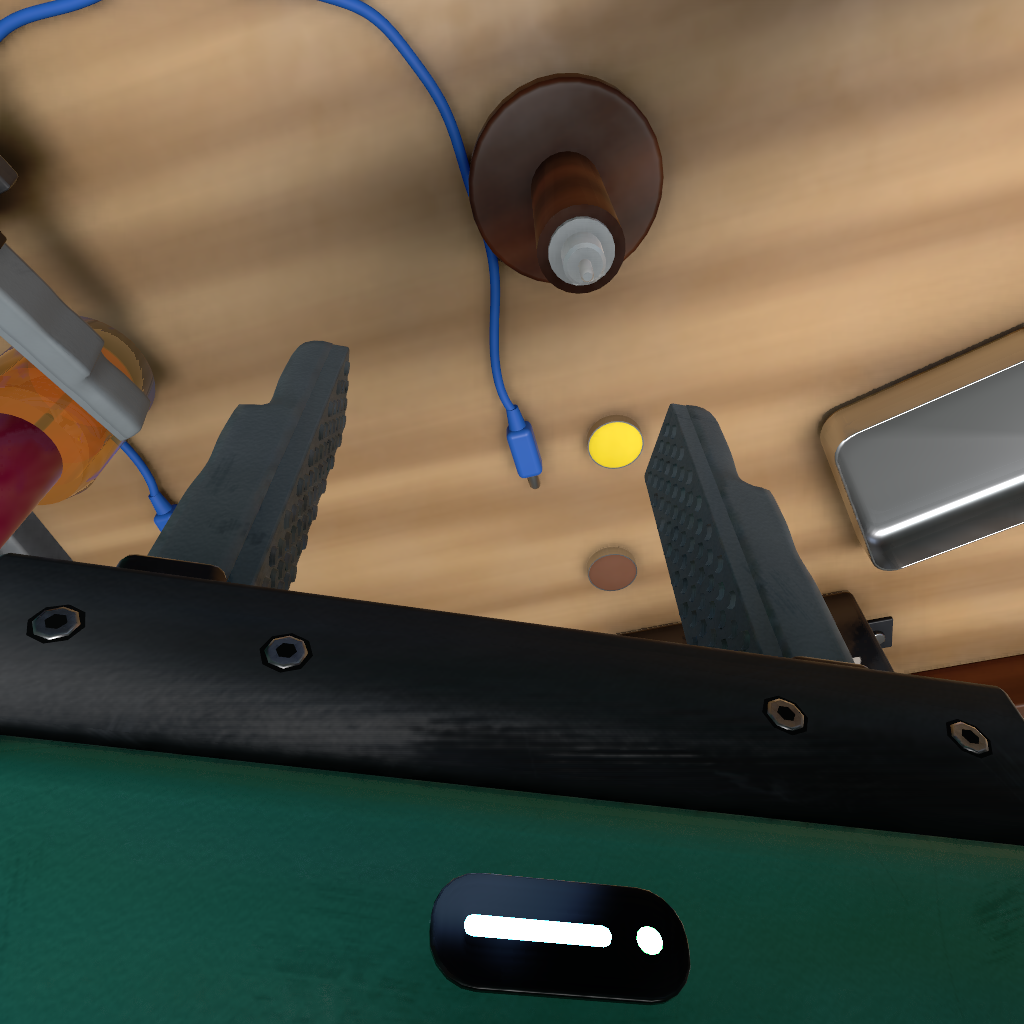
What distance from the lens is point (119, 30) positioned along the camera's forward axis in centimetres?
25.5

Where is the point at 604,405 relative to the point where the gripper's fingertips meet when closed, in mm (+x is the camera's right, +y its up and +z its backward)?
(44, 28, -180)

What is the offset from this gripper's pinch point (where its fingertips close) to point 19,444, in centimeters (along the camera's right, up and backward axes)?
(-16.9, 0.2, -9.7)

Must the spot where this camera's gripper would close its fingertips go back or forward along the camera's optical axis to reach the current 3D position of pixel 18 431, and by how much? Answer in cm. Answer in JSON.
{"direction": "forward", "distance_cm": 10.0}

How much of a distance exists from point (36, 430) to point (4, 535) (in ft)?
0.14

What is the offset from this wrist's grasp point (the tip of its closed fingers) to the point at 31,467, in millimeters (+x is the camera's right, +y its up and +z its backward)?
(-166, -6, -97)

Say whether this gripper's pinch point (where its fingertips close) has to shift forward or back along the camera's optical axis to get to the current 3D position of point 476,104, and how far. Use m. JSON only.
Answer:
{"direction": "forward", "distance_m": 0.106}

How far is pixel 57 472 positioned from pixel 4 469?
26 millimetres

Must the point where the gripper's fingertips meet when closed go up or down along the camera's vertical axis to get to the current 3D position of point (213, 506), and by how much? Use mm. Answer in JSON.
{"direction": "down", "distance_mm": 20}

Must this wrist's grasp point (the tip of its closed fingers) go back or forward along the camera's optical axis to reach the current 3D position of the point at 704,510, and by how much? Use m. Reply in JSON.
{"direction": "back", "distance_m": 0.031}

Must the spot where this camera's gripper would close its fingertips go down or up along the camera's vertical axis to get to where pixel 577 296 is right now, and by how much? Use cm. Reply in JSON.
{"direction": "up", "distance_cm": 6.9}

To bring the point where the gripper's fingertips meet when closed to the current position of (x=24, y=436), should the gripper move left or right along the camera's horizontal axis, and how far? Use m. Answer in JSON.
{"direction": "left", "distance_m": 0.170}

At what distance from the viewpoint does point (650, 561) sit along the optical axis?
15.73 inches

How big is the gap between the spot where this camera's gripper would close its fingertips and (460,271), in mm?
163

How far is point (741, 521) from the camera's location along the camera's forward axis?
5.02 inches

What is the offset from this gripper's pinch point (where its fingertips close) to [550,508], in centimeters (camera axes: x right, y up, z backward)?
(2.1, -1.9, -21.5)

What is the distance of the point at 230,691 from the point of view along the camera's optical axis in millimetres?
67

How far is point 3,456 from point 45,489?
21 mm

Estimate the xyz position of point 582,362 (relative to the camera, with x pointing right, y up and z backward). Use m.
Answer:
(0.031, 0.066, -0.330)

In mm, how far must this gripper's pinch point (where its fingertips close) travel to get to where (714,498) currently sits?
52
